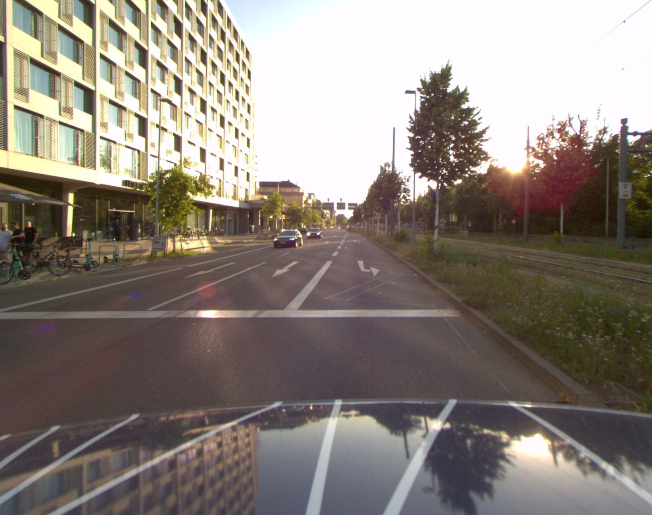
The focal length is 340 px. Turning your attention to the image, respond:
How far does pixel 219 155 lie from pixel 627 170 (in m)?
44.9

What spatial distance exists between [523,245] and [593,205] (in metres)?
19.4

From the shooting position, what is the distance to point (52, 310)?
782 cm

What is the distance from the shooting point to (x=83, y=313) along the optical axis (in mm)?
7353

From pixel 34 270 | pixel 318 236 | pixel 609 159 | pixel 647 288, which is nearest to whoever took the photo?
pixel 647 288

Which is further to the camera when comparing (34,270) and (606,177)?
(606,177)

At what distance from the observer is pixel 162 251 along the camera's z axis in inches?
735

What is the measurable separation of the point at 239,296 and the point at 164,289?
2.81m

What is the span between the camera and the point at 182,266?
1613 centimetres

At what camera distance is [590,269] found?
39.9 feet

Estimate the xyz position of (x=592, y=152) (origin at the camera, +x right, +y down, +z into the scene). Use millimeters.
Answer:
(28010, -11028, 33636)

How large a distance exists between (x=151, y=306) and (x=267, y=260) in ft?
33.2

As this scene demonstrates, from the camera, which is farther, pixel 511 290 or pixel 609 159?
pixel 609 159

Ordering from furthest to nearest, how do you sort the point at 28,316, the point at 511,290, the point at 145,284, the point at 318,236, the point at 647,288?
1. the point at 318,236
2. the point at 145,284
3. the point at 647,288
4. the point at 28,316
5. the point at 511,290

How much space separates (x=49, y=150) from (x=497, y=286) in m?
24.0

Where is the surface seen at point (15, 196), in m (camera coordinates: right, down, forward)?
(-13.35, -2.68, 14.95)

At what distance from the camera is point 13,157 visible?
56.4ft

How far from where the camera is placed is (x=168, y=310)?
7361 mm

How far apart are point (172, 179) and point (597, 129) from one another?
50.9 meters

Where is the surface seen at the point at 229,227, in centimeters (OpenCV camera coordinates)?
(-1617, -528, 5762)

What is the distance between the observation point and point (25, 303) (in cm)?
867

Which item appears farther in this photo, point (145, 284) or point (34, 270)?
point (34, 270)

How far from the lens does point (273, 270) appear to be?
44.7 feet
